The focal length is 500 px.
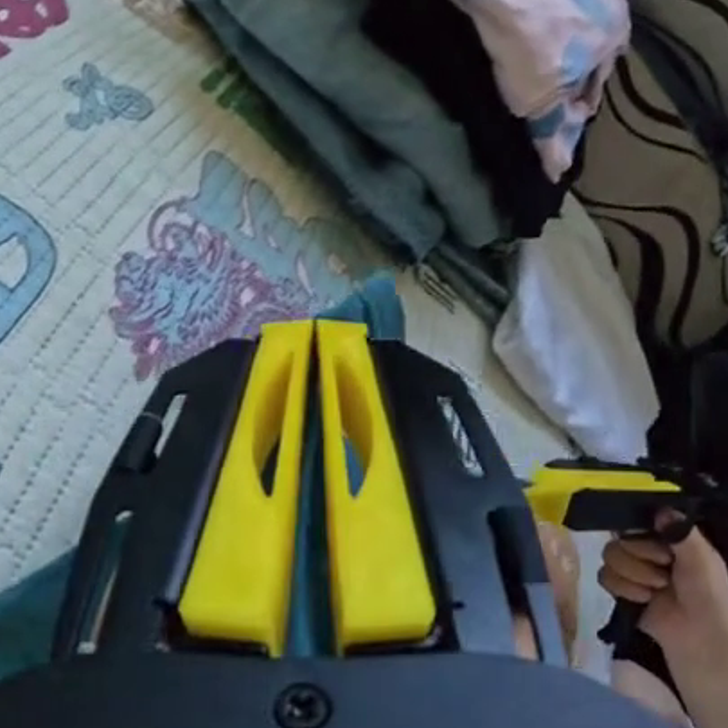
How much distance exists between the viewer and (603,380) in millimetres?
525

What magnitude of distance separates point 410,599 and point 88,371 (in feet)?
0.644

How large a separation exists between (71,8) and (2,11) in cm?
5.7

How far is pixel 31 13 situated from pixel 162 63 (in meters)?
0.109

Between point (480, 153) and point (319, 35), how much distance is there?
0.573ft

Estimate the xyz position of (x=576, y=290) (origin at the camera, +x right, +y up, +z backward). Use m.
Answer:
(0.240, 0.079, -0.539)

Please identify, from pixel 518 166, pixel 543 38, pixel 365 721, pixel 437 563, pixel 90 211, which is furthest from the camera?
pixel 518 166

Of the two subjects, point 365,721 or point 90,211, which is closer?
point 365,721

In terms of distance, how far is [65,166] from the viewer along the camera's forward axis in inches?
9.34

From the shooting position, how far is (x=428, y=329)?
0.389m

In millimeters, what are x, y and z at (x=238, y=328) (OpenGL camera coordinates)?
(-70, 20, -275)

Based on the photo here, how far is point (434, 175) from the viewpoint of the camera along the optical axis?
1.343 ft

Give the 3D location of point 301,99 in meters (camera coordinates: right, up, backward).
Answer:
(-0.049, 0.215, -0.374)

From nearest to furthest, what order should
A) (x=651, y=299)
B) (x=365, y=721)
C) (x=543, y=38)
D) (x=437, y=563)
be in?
(x=365, y=721), (x=437, y=563), (x=543, y=38), (x=651, y=299)

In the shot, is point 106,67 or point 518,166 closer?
point 106,67

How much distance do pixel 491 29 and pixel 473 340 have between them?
26.2 centimetres

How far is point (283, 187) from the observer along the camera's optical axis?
0.349 m

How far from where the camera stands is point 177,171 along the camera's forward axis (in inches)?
11.41

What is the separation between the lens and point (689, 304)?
2.704 ft

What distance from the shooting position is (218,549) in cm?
7.2

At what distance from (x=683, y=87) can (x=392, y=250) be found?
0.602 m

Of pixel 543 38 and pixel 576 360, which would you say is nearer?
pixel 543 38

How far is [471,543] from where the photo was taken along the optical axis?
0.243 feet
